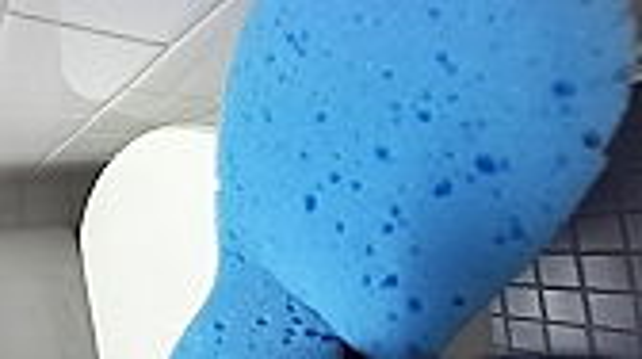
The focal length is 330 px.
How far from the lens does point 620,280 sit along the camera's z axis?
41.4 centimetres

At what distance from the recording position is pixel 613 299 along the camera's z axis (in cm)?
42.0

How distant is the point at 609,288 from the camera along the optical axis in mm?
422

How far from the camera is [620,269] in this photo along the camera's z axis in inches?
16.26

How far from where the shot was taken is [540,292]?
47.6 centimetres

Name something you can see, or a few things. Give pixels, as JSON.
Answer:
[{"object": "bright blue sponge", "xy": [410, 173]}, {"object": "toilet", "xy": [143, 250]}]

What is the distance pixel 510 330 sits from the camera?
504 millimetres

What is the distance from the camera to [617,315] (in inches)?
16.48

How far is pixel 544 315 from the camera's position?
1.554 feet

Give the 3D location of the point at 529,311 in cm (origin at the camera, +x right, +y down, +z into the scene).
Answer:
(32.0, 18.9, 48.7)
